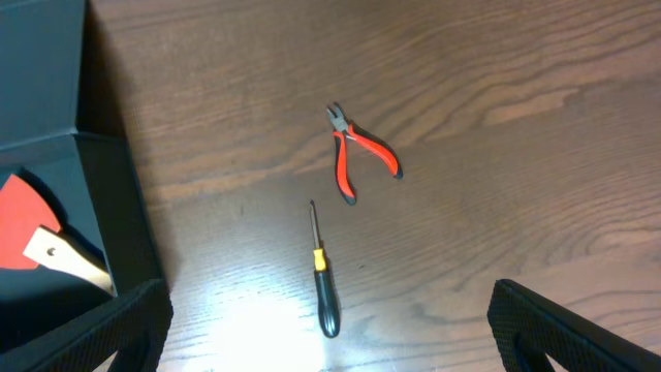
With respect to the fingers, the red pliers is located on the right.
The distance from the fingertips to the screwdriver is 289 mm.
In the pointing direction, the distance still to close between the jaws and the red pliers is 286 mm.
